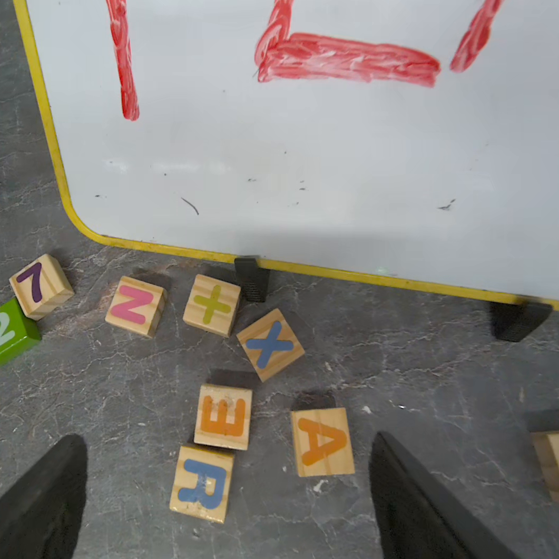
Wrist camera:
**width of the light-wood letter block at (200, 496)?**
The true width of the light-wood letter block at (200, 496) is 29 millimetres.

